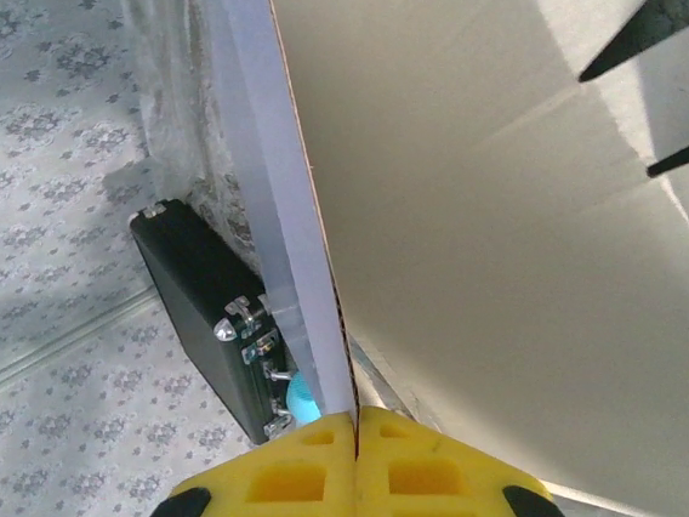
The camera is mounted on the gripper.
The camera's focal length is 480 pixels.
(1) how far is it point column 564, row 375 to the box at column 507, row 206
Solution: 8.3 centimeters
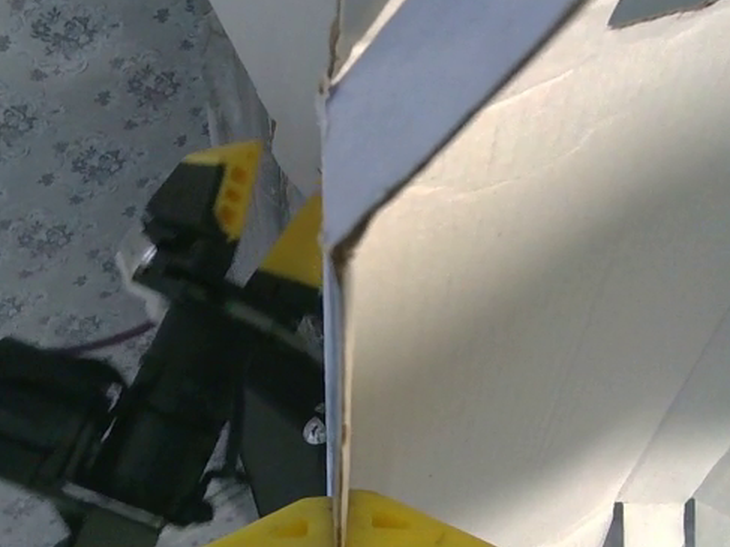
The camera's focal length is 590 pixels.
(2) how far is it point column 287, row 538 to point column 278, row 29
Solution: 38.1 centimeters
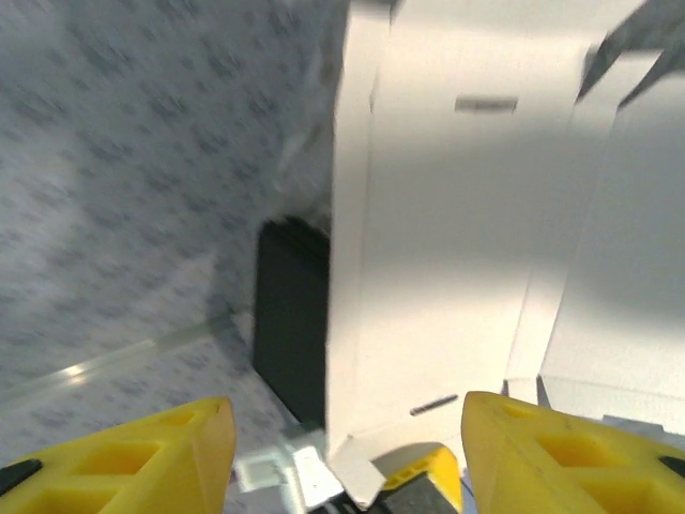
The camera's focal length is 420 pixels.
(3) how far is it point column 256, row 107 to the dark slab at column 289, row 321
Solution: 30.4 centimeters
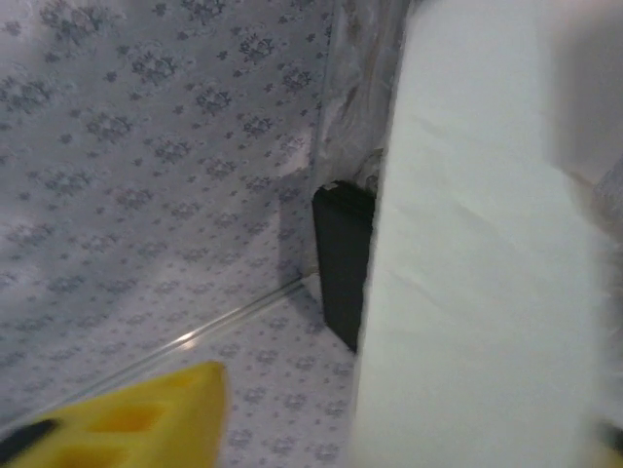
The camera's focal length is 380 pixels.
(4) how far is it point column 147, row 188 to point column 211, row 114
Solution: 13.7 centimeters
